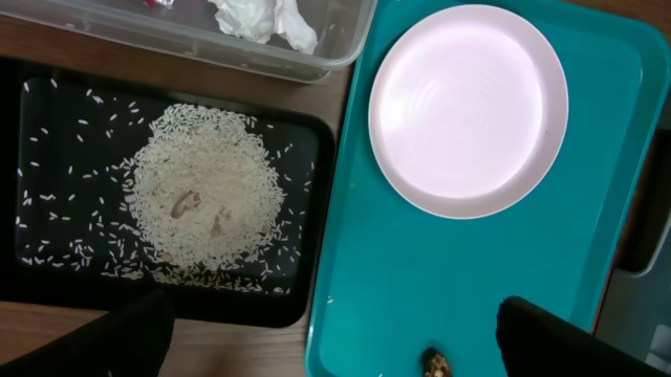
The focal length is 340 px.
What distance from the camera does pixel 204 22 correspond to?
0.28 meters

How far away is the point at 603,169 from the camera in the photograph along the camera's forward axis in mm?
348

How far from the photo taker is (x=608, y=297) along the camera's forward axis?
1.230ft

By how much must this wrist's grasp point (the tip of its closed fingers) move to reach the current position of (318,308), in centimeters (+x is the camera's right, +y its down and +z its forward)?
(-1.7, 8.3, 23.7)

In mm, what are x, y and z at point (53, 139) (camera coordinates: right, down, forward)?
(-236, -42, 281)

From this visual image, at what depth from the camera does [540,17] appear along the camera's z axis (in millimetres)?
308

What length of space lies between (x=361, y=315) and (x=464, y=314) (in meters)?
0.11

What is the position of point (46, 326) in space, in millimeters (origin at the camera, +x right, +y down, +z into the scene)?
(-268, 127, 312)

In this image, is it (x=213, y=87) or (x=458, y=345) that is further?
(x=458, y=345)

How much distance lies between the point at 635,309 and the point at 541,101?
0.786 feet

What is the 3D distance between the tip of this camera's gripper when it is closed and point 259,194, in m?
0.23

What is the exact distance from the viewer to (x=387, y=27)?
29.7cm

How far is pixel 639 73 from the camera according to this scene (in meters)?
0.33

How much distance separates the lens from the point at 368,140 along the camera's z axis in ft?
1.03

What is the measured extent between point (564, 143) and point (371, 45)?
216mm

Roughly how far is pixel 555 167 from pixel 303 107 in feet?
0.84

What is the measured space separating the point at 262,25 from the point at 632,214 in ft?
1.37

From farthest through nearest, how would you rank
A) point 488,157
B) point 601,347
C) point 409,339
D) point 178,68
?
point 409,339 → point 488,157 → point 178,68 → point 601,347

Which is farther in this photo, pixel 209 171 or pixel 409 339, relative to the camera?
pixel 409 339

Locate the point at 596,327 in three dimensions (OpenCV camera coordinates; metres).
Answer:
(0.298, 0.158, 0.386)

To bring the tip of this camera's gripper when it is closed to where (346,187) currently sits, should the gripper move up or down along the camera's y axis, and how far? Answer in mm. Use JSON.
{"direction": "up", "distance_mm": 35}

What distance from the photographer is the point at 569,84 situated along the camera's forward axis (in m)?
0.33

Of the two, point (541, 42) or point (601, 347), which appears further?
point (541, 42)

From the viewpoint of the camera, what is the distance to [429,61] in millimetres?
303

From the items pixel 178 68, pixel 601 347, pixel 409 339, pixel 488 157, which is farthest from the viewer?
pixel 409 339

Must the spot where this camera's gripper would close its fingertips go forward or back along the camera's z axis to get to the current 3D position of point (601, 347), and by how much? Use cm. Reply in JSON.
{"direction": "back", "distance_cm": 3.0}

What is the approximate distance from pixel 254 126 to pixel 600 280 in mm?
387
